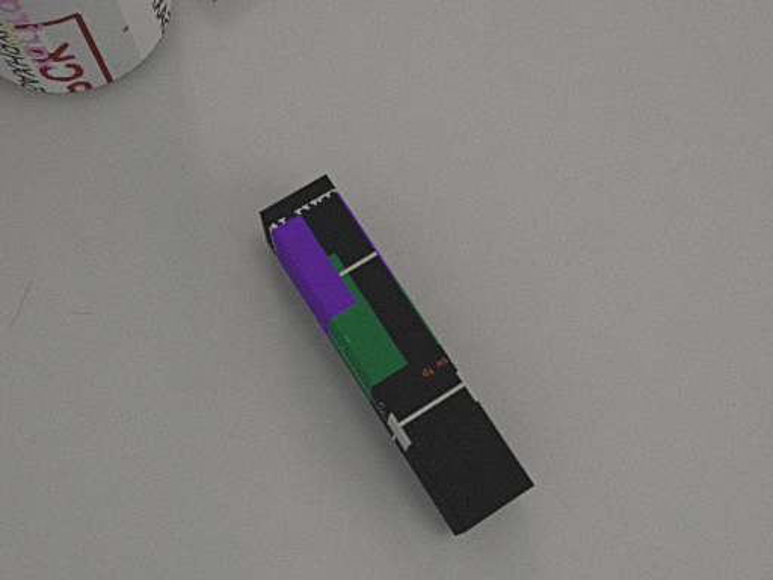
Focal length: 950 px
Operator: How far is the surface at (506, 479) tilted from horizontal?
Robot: ~0°
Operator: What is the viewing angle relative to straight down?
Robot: ~17°
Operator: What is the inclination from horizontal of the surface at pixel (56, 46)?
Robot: ~90°
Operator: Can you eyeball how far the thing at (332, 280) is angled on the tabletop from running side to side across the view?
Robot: ~57°
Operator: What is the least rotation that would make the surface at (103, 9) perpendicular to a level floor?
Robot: ~0°
